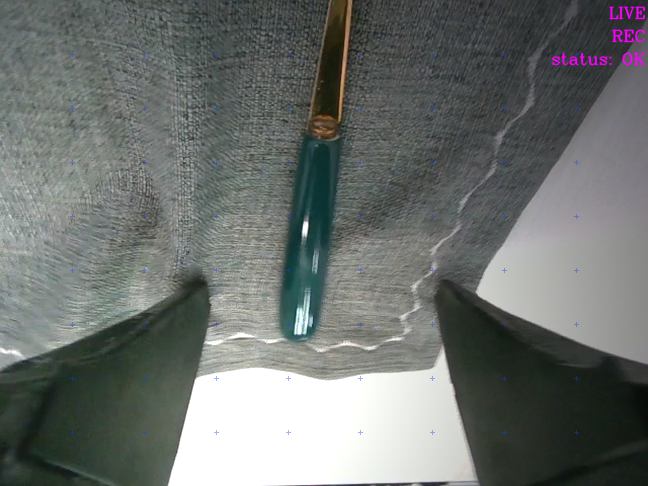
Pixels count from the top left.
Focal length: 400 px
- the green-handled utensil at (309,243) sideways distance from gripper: left 4 millimetres
